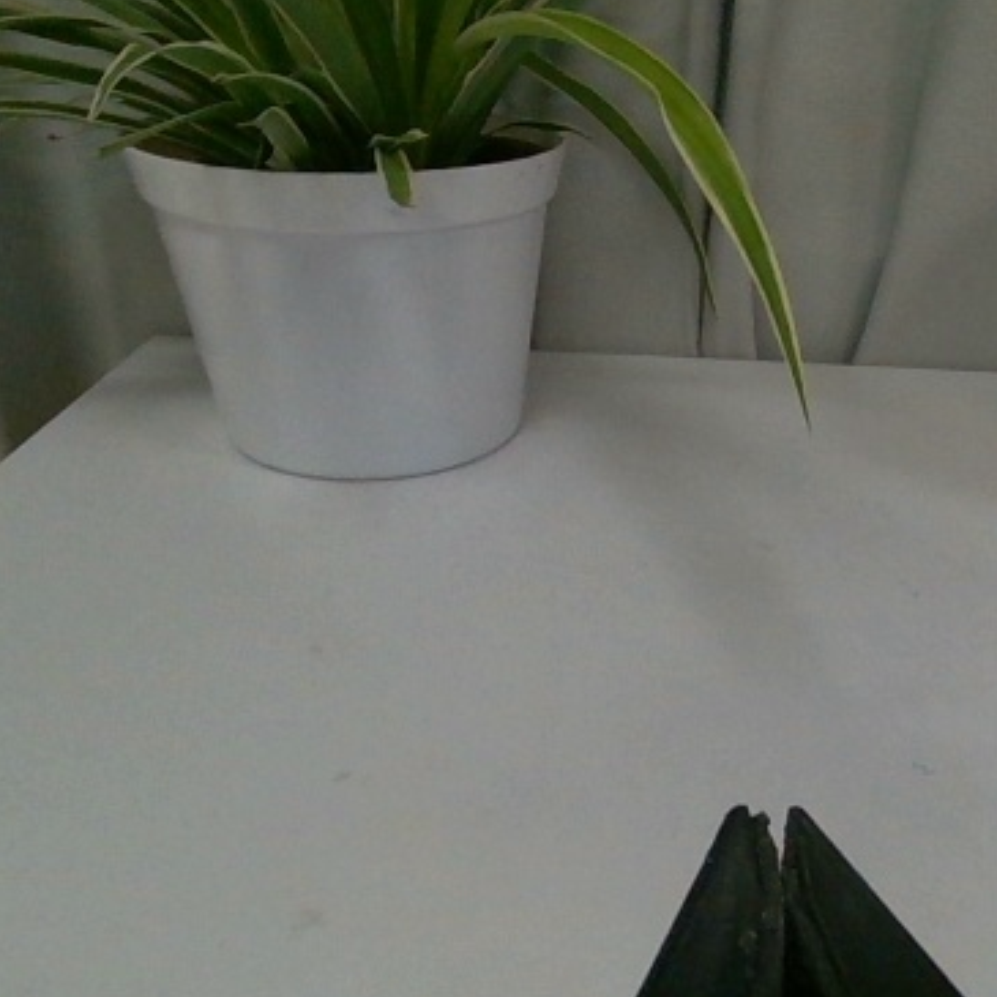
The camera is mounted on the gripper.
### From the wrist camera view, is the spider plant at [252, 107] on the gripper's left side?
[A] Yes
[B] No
A

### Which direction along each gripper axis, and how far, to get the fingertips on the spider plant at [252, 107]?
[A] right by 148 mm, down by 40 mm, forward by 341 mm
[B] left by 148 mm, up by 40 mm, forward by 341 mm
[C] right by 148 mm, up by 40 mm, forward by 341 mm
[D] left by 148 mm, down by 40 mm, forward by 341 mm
B

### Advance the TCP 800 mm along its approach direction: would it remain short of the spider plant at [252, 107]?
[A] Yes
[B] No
B

